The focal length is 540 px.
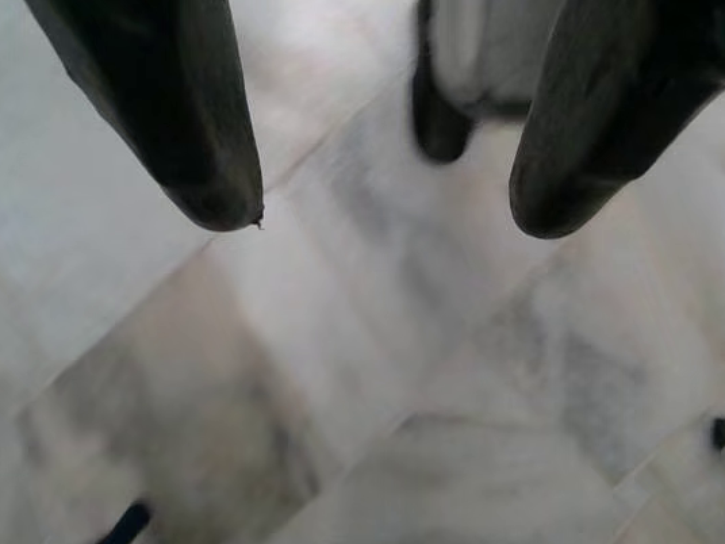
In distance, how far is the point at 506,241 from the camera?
616 millimetres

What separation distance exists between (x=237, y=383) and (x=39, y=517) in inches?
11.41

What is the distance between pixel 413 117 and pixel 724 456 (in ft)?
1.76

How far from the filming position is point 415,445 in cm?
64.2

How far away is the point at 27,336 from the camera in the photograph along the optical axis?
626 mm

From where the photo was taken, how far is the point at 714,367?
632 millimetres

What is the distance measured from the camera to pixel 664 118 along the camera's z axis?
0.07 m

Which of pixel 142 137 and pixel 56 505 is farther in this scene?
pixel 56 505

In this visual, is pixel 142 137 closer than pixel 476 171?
Yes

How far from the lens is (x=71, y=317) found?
2.047 feet

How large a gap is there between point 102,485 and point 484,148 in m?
0.60

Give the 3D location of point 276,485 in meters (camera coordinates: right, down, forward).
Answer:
(-0.103, 0.256, 0.647)

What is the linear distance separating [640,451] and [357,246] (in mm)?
424

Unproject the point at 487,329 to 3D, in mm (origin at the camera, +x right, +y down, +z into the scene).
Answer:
(146, 68, 626)

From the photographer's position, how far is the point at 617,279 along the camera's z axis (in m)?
0.62

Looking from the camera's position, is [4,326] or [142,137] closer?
[142,137]

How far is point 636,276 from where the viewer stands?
0.62 m

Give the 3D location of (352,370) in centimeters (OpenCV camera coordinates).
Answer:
(-1.2, 11.5, 63.2)

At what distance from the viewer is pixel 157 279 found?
620 millimetres

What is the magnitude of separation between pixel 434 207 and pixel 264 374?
0.28m

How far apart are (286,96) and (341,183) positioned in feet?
0.37
